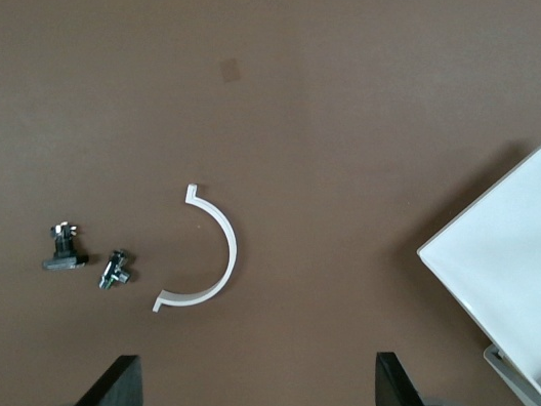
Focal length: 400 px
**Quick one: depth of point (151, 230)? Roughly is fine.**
0.58 metres

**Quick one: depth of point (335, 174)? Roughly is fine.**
0.56 metres

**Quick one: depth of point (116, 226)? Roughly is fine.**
0.58 metres

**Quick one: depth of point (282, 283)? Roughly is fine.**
0.59 metres

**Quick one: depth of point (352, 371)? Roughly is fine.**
0.60 metres

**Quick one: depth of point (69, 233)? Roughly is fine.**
0.58 metres

